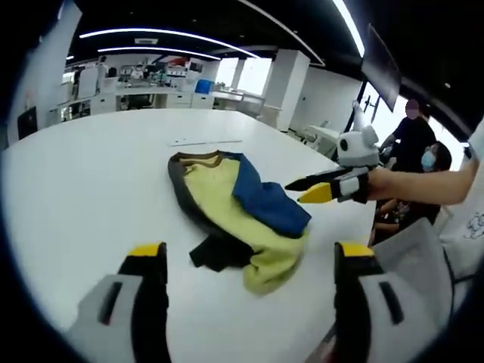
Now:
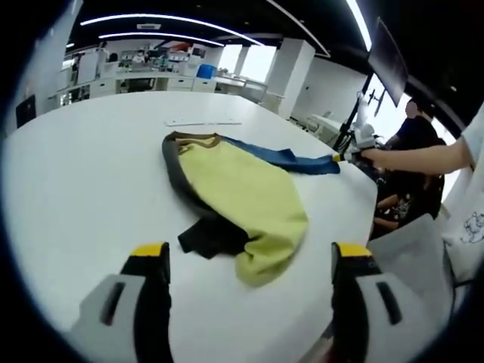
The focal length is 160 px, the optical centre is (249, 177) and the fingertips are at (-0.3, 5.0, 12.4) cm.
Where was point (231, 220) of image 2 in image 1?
[237, 236]
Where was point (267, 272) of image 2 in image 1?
[272, 281]
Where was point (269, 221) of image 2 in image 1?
[271, 236]
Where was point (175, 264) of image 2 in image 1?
[187, 277]
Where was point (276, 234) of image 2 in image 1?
[278, 247]
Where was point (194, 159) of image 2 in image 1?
[199, 179]
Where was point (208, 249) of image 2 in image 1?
[217, 263]
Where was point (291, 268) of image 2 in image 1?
[294, 277]
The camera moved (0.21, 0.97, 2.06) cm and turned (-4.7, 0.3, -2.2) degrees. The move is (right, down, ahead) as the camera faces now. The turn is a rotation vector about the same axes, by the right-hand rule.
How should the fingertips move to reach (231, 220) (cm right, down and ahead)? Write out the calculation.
Match in image 1: (237, 236)
Lens distortion: small
Corrected for the turn = (237, 236) rotated by (4.7, -0.3, 2.2) degrees = (235, 221)
Disparity in x = 235 - 231 = 4 px, too small to triangulate
Depth ~ 18.7 cm
Right of the camera ~ -2.1 cm
Down from the camera ~ 5.2 cm
Offset = (right, down, depth) - fingertips = (-2.1, 5.2, 18.7) - (-0.3, 5.0, 12.4) = (-1.8, 0.2, 6.3) cm
Between the fingers? no
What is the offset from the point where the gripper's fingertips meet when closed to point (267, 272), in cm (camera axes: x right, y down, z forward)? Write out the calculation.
Match in image 1: (272, 281)
Lens distortion: too large to triangulate
Depth ~ 17.9 cm
Right of the camera ~ 2.3 cm
Down from the camera ~ 12.3 cm
Offset = (right, down, depth) - fingertips = (2.3, 12.3, 17.9) - (-0.3, 5.0, 12.4) = (2.6, 7.3, 5.5) cm
Between the fingers? no
